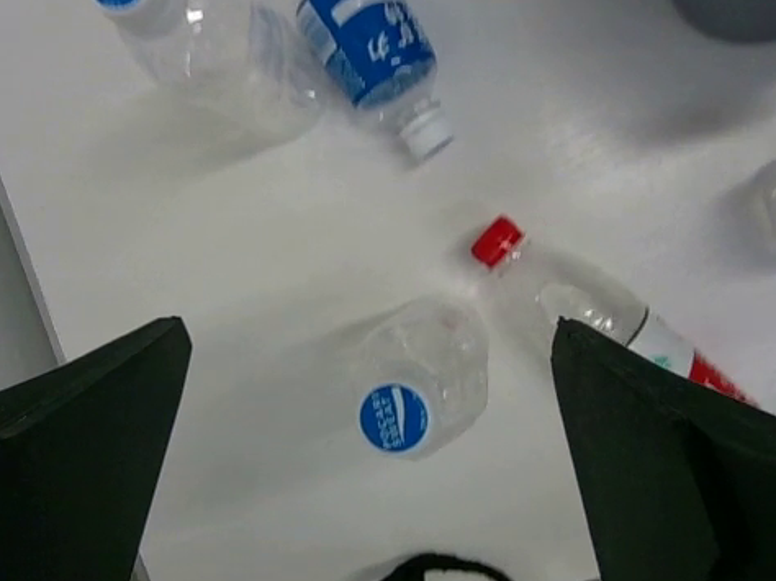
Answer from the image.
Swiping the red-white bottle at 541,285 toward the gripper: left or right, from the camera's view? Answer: left
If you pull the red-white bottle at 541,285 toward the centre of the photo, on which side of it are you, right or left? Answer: left
